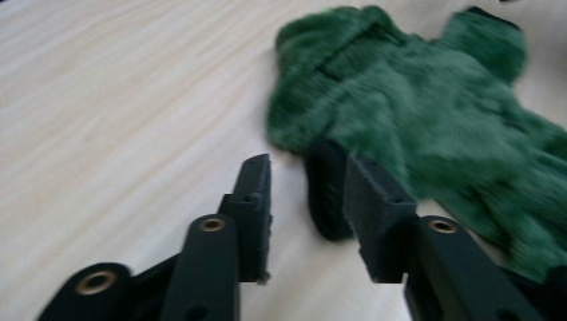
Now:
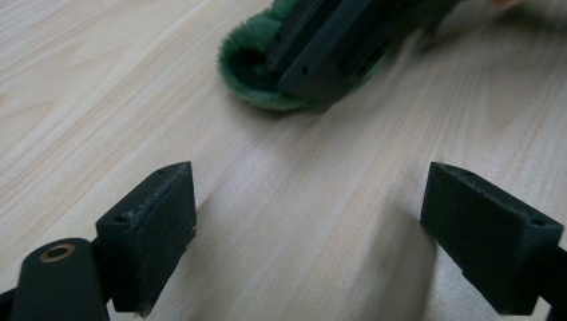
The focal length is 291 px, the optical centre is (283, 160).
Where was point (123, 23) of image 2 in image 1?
[312, 302]
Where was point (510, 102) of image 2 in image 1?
out of view
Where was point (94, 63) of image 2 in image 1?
out of view
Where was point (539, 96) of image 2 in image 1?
out of view
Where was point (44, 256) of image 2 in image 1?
on the gripper
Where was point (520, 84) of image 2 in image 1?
out of view
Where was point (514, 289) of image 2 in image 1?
on the gripper
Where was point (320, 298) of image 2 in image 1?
out of view
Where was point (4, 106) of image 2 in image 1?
out of view
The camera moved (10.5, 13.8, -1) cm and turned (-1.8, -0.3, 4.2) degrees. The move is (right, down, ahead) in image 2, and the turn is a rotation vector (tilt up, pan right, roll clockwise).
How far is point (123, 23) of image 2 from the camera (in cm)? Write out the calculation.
Same point in image 1: (312, 302)
Lens distortion: small
Corrected for the turn = (312, 302) rotated by (1.8, 0.3, -4.2) degrees = (323, 288)
Disparity in y = 288 − 23 = 265 px
Pixels from centre = 288 − 160 = 128 px
Depth = (focal length × move down − pixels from centre × move ahead) / disparity = (291 × 13.8 − 128 × (-1)) / 265 = (4015.8 − (-128)) / 265 = 4143.8 / 265 = 15.6 cm
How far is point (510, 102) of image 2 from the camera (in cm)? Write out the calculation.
Same point in image 1: out of view, so can't triangulate
Estimated depth ≈ 12.9 cm
